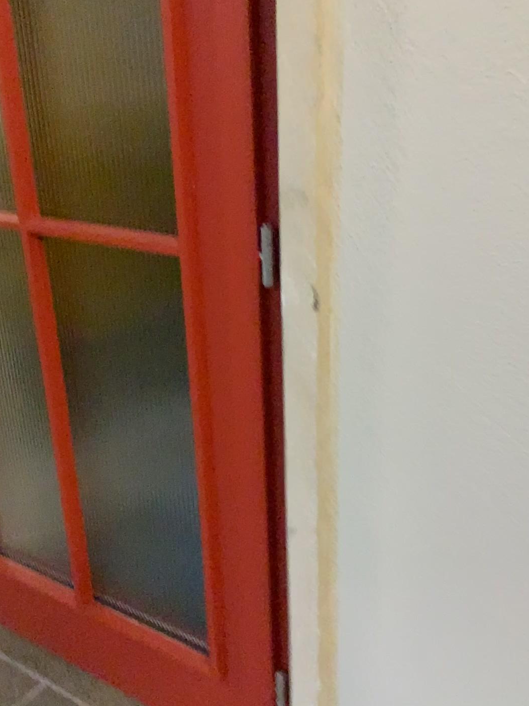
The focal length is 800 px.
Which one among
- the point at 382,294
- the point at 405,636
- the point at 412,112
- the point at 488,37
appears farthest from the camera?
the point at 405,636

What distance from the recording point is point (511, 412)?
1.01 m

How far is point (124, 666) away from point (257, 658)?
17.3 inches

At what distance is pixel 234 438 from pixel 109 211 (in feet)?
6.33

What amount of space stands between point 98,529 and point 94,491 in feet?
0.41

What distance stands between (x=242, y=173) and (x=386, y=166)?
0.89 feet

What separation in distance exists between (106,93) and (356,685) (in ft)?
7.93

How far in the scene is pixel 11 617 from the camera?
2.08 meters

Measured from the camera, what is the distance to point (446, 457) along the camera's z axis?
1.09 metres

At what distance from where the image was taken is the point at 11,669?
196 cm

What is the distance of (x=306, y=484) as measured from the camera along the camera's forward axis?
1.20 m

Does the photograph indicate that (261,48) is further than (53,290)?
No

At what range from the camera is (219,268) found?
129 cm

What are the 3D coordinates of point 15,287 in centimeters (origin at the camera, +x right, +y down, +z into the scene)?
(-64, -17, 207)

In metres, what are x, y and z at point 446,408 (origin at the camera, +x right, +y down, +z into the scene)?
(0.24, 0.07, 1.06)

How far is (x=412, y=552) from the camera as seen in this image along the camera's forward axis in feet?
3.85

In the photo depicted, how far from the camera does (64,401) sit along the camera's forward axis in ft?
8.74

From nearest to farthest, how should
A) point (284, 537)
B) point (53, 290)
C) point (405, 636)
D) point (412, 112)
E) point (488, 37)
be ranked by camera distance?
point (488, 37)
point (412, 112)
point (405, 636)
point (284, 537)
point (53, 290)

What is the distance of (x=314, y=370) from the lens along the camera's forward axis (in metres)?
1.13

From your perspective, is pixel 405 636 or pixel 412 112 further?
pixel 405 636

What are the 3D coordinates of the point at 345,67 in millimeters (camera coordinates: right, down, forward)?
(98, -348, 991)

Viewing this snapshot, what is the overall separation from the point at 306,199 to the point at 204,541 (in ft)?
2.42

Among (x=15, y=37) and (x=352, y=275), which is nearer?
(x=352, y=275)
